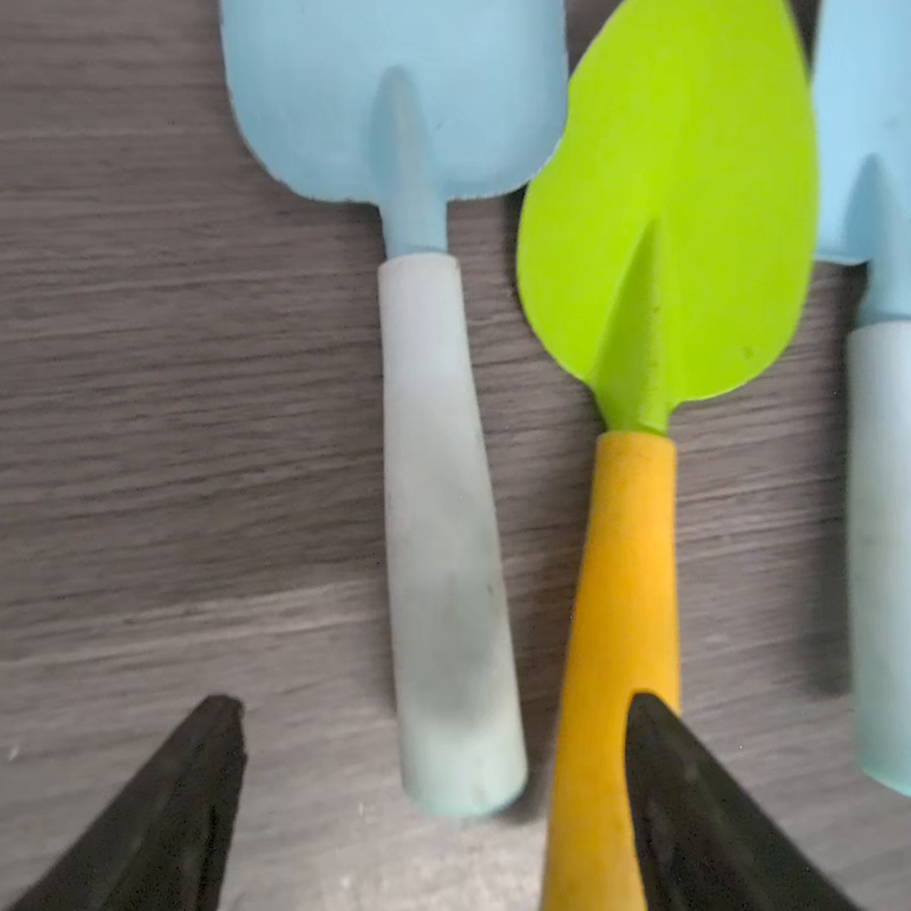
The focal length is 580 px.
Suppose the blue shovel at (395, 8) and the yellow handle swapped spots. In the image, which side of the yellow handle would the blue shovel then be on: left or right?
right

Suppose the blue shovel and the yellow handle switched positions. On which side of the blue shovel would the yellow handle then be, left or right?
left

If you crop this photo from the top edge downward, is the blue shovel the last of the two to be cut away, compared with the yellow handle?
no

